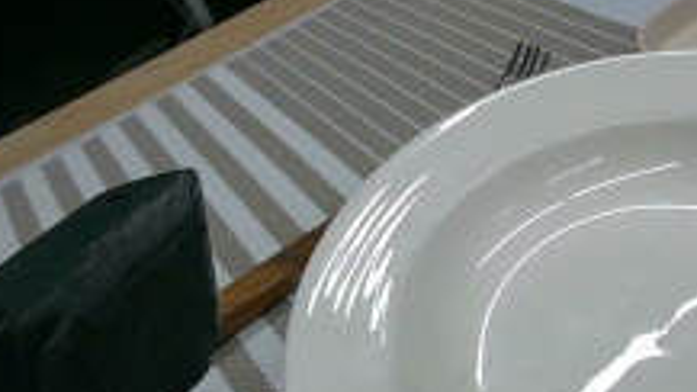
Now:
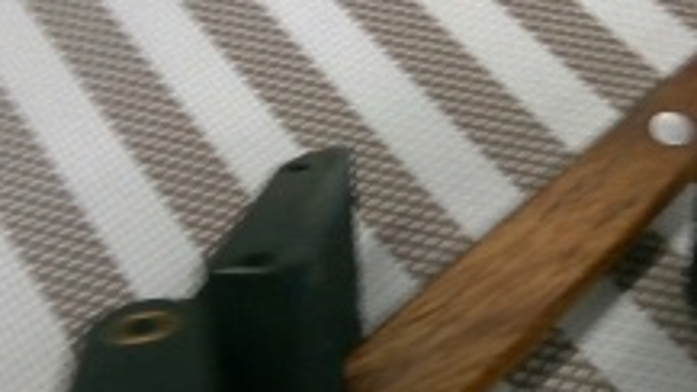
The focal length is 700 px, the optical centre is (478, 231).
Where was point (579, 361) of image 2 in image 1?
[242, 348]
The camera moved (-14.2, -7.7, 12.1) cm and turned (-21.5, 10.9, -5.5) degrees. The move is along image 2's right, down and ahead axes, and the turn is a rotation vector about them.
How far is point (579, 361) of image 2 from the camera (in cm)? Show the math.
In image 1: (242, 348)
Lens distortion: small
Corrected for the turn = (242, 348) rotated by (21.5, -10.9, 5.5) degrees = (77, 47)
Shift in x = 77 - 579 = -502 px
Pixels from centre = 77 - 478 = -401 px
Depth = (focal length · move right - pixels from centre · move ahead) / shift = (700 · (-14.2) - (-401) · 12.1) / (-502) = (-9940 - (-4852.1)) / (-502) = -5087.9 / (-502) = 10.1 cm
